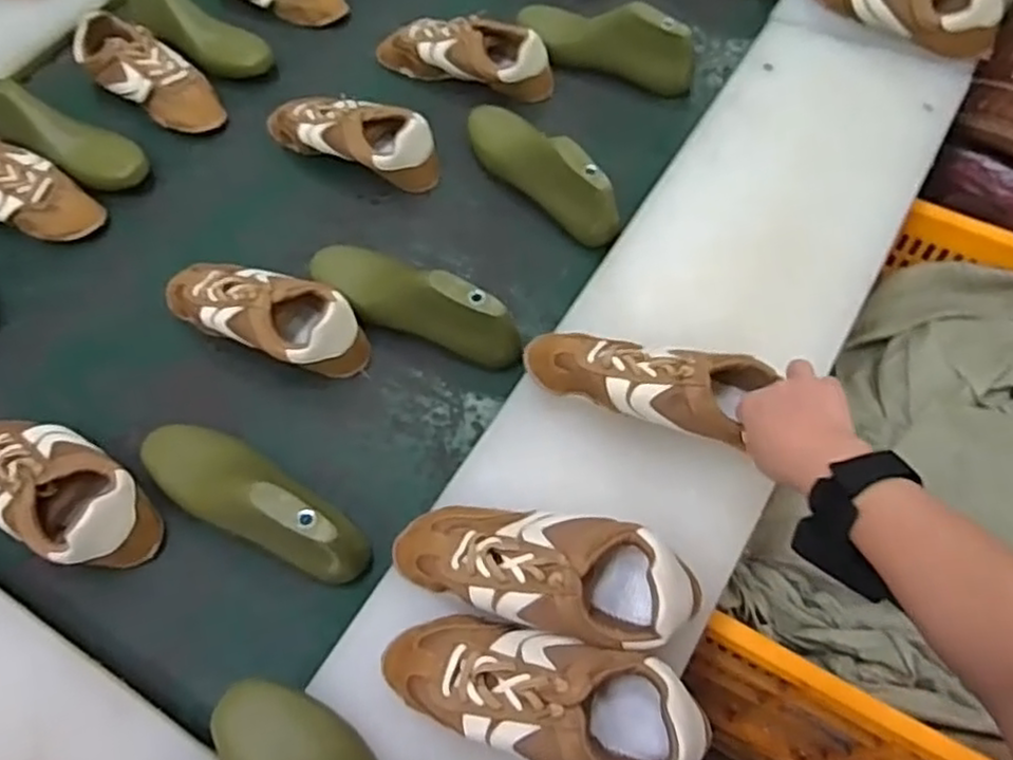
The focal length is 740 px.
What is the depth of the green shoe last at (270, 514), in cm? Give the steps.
Edge pixels: (143, 440), (372, 558)
Real size across the view ≈ 22.7 cm
Size in the image = sqrt((372 - 143)^2 + (558 - 440)^2) = 258 px
Distance = focal length * real size / size in the image = 740 * 22.7 / 258 = 65.1 cm
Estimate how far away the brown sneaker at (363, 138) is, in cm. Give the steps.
Edge pixels: (269, 115), (438, 173)
Real size across the view ≈ 21.2 cm
Size in the image = sqrt((438 - 269)^2 + (173 - 115)^2) = 179 px
Distance = focal length * real size / size in the image = 740 * 21.2 / 179 = 87.6 cm
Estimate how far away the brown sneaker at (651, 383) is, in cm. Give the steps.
Edge pixels: (525, 363), (741, 425)
Real size across the view ≈ 19.4 cm
Size in the image = sqrt((741 - 525)^2 + (425 - 363)^2) = 225 px
Distance = focal length * real size / size in the image = 740 * 19.4 / 225 = 63.8 cm
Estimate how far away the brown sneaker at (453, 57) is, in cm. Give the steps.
Edge pixels: (376, 47), (553, 85)
Real size across the view ≈ 23.1 cm
Size in the image = sqrt((553 - 376)^2 + (85 - 47)^2) = 181 px
Distance = focal length * real size / size in the image = 740 * 23.1 / 181 = 94.4 cm
